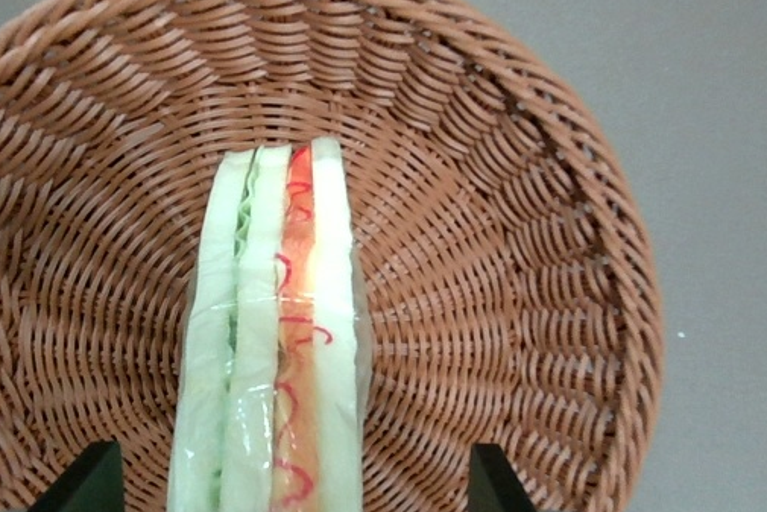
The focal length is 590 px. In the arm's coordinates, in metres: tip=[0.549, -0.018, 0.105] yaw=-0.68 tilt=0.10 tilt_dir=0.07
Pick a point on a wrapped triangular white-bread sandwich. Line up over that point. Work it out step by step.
Wrapped triangular white-bread sandwich: at (274, 379)
Going straight down, the gripper lands at: (300, 451)
Offset right in the picture ≈ -0.006 m
Offset up in the picture ≈ 0.021 m
Picture right, in the arm's axes = (cos(yaw), sin(yaw)) = (cos(-0.68), sin(-0.68)) = (0.778, -0.629)
Picture up, in the arm's axes = (-sin(yaw), cos(yaw)) = (0.629, 0.778)
Move = offset right × picture right + offset up × picture up = -0.006 × (0.778, -0.629) + 0.021 × (0.629, 0.778) = (0.009, 0.020) m
Target = tip + move = (0.549, -0.018) + (0.009, 0.020) = (0.558, 0.002) m
Distance to move = √(0.009² + 0.020²) = 0.022 m
Lined up to begin with (within 0.02 m)? 0.022 ≥ 0.02, so no
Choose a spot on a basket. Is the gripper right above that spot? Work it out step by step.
Basket: at (20, 256)
Going straight down, the gripper lands at: (300, 451)
Offset right in the picture ≈ -0.113 m
Offset up in the picture ≈ 0.050 m
Picture right, in the arm's axes = (cos(yaw), sin(yaw)) = (cos(-0.68), sin(-0.68)) = (0.778, -0.629)
Picture up, in the arm's axes = (-sin(yaw), cos(yaw)) = (0.629, 0.778)
Move = offset right × picture right + offset up × picture up = -0.113 × (0.778, -0.629) + 0.050 × (0.629, 0.778) = (-0.056, 0.110) m
Target = tip + move = (0.549, -0.018) + (-0.056, 0.110) = (0.493, 0.092) m
Distance to move = √((-0.056)² + 0.110²) = 0.123 m
Lined up (within 0.02 m)? 0.123 ≥ 0.02, so no
